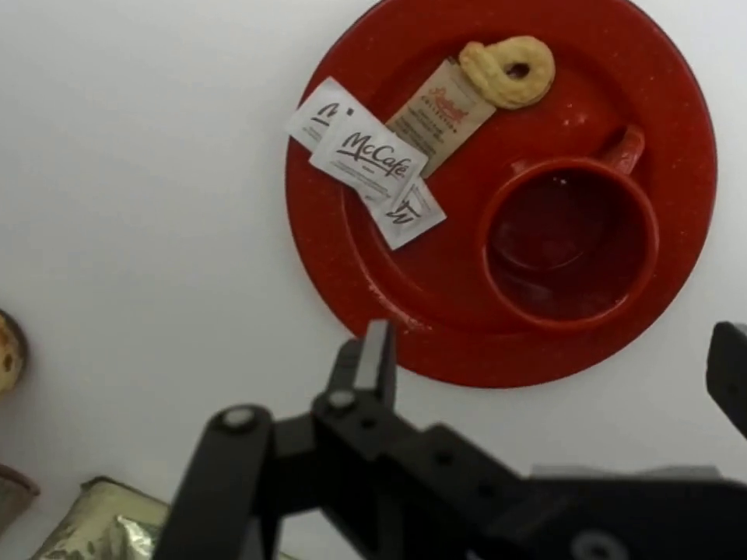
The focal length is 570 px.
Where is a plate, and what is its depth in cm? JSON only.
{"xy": [317, 256], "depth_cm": 37.8}
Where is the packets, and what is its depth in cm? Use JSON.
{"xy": [369, 155], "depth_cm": 35.7}
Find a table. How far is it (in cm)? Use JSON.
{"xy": [138, 232], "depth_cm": 39.2}
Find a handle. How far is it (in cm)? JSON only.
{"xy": [627, 148], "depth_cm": 29.8}
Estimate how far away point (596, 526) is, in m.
0.08
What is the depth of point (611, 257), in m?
0.34
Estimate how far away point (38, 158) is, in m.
0.38
